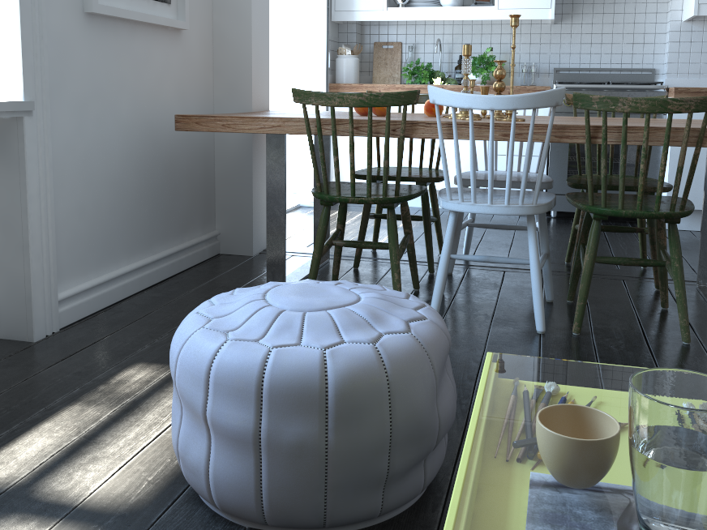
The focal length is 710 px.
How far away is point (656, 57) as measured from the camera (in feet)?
16.0

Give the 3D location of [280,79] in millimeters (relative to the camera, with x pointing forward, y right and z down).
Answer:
(13967, -1467, -3701)

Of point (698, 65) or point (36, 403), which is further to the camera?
point (698, 65)

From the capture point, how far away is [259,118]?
8.61ft

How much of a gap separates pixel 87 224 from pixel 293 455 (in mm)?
1624

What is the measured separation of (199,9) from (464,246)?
1718 millimetres

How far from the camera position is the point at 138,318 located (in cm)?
260

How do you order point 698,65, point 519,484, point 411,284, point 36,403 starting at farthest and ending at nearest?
1. point 519,484
2. point 698,65
3. point 411,284
4. point 36,403

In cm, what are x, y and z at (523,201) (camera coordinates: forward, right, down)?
(240, 58, -22)

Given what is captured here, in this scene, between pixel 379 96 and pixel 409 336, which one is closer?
pixel 409 336

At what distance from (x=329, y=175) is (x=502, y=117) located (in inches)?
34.9

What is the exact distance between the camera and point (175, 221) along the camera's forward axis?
3.20 m

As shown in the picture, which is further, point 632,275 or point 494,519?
point 494,519

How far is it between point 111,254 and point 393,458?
1773 mm

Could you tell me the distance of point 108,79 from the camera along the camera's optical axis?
2.61 meters

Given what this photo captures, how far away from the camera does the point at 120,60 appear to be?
8.76ft

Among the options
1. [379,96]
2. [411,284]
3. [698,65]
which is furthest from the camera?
[698,65]

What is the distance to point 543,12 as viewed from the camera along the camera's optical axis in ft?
15.3

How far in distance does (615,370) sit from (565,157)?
10.2ft

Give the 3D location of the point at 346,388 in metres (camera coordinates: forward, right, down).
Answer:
(1.28, -0.01, 0.21)

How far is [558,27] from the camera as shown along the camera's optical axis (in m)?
5.00

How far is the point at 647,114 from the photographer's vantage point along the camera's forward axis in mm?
2197

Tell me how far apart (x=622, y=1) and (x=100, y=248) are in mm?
4001
